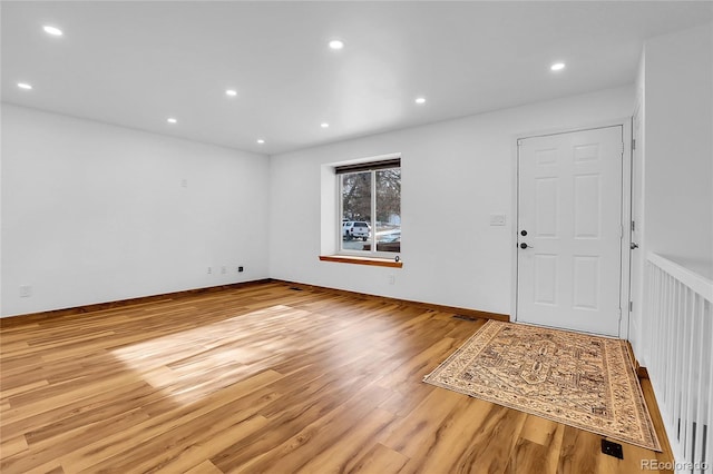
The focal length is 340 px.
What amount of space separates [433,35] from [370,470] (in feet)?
9.09

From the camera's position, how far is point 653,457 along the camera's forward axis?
1.72m

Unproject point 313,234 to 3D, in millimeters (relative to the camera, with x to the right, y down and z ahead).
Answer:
(-762, -49, 6129)

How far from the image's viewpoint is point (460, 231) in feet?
14.5

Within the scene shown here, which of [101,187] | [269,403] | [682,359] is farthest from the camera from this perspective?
[101,187]

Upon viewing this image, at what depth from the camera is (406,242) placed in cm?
493

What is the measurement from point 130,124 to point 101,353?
10.3 ft

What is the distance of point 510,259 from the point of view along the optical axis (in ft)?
13.3

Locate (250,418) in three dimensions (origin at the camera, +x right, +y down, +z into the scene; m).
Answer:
(-0.64, 1.09, 2.06)

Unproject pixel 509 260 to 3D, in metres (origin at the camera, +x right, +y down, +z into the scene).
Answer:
(1.80, 0.28, 4.05)

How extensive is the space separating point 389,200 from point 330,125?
154 cm

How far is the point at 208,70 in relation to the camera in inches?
122

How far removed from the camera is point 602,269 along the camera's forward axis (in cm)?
352

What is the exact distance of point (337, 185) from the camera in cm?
624

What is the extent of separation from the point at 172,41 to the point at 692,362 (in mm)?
3593

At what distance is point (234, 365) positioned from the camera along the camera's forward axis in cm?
282

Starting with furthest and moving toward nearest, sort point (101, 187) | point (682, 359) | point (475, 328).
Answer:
point (101, 187), point (475, 328), point (682, 359)

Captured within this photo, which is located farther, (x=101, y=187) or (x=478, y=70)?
(x=101, y=187)

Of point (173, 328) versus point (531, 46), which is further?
point (173, 328)

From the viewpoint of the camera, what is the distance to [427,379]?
101 inches

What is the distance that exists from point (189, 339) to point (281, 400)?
165 centimetres

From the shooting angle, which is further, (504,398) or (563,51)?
(563,51)

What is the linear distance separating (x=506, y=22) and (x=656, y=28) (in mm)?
1098
